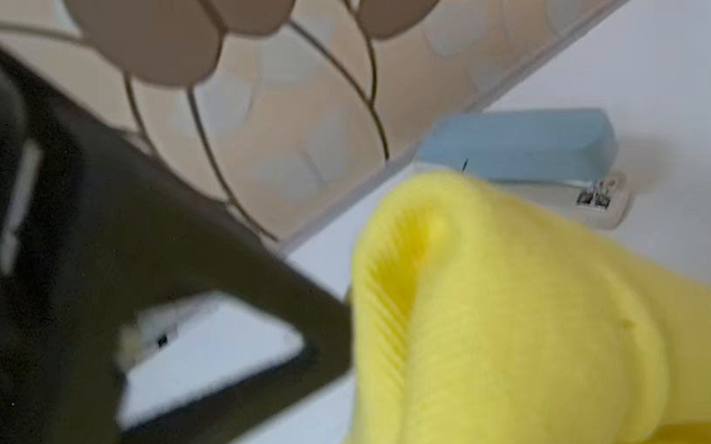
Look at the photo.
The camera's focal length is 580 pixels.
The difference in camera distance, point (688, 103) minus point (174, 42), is -8.3 centimetres.
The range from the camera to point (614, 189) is 37.9 centimetres.
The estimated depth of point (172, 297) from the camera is 10.1 centimetres.
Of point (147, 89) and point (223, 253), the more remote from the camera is point (147, 89).
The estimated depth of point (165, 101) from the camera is 49.6 centimetres.
